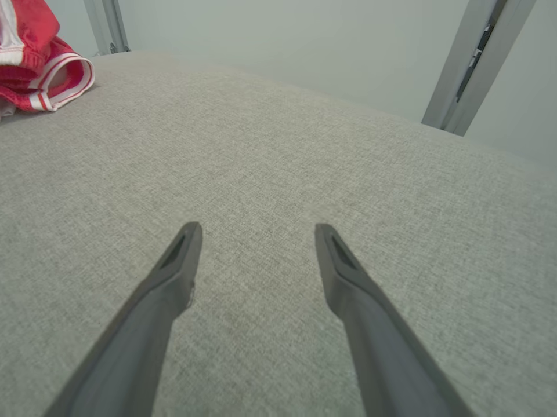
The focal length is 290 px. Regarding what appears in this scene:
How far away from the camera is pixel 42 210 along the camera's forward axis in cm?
16.4

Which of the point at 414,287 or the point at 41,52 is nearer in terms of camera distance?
the point at 414,287

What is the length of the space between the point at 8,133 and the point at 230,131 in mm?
204

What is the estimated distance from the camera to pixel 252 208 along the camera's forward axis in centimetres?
17.0

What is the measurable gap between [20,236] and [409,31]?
60.0 centimetres

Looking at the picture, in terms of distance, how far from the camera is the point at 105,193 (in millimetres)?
176

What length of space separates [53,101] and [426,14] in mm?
551

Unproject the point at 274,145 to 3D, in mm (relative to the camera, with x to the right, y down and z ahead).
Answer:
(-4, -49, 224)

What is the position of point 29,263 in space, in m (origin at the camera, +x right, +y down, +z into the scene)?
(-0.132, 0.030, 0.137)

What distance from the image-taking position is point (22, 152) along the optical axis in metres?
0.21

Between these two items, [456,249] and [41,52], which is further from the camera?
[41,52]

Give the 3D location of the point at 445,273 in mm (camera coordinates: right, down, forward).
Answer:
(80, 31, 147)

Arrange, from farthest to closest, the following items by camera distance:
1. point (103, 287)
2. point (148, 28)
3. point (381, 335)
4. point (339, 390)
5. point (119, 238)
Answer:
point (148, 28) > point (119, 238) > point (103, 287) > point (339, 390) > point (381, 335)

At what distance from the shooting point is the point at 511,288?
0.14 metres

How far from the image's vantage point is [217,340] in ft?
0.38

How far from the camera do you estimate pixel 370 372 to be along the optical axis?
69mm

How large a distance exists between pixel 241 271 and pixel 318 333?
1.74 inches

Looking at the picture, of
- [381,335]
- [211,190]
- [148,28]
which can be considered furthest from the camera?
[148,28]

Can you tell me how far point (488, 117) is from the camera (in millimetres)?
506

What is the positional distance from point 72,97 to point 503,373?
0.39m

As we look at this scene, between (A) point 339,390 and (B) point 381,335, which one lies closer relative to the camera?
(B) point 381,335

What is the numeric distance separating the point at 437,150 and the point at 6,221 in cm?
31.2

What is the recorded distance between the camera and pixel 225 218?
0.537 ft
